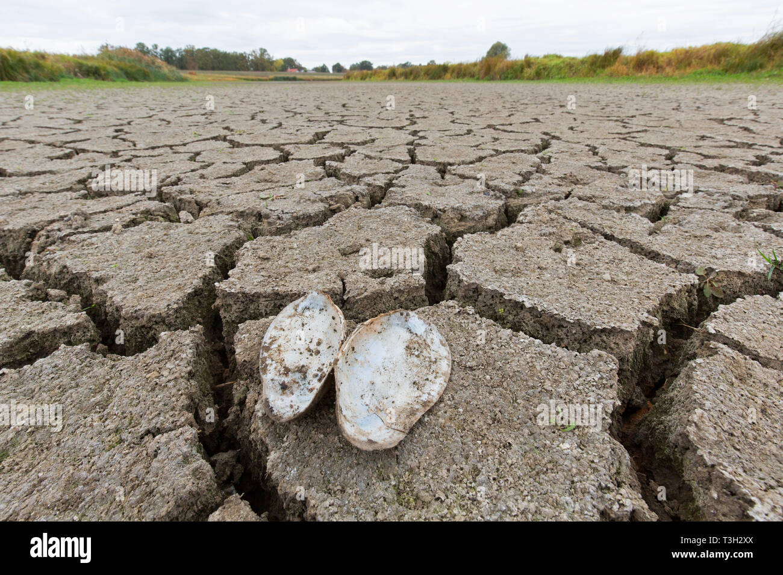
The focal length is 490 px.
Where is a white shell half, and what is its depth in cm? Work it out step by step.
Pixel: (389, 379)
Opposite edges: (355, 444), (419, 317)
Size in the image = sqrt((419 - 355)^2 + (444 - 317)^2) = 142 px
Actual size: about 11.5 cm
Distance = focal length * actual size / size in the image = 490 * 11.5 / 142 = 39.7 cm
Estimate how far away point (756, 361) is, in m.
0.418
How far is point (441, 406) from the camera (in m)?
0.393
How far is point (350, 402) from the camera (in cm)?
37.9
